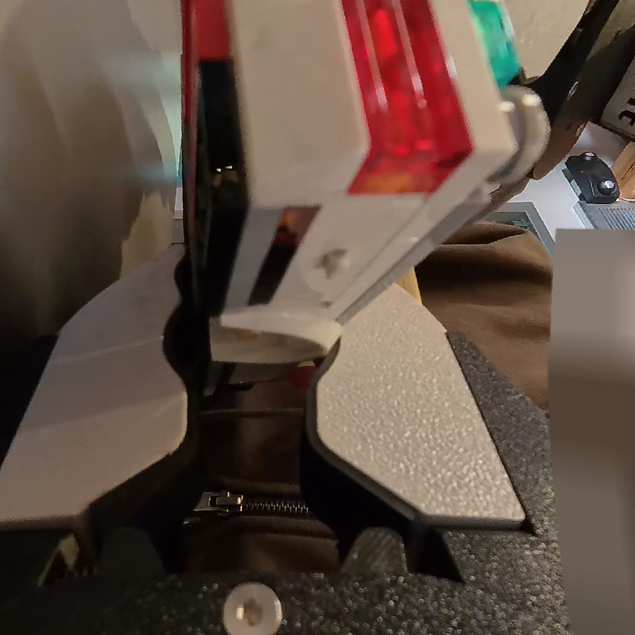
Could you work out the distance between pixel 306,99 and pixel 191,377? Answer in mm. 77mm
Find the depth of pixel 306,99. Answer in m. 0.038m
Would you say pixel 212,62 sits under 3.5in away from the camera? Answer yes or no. yes
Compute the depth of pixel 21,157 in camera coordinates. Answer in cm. 9.9cm
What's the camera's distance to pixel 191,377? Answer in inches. 4.1in
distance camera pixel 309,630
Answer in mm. 51mm
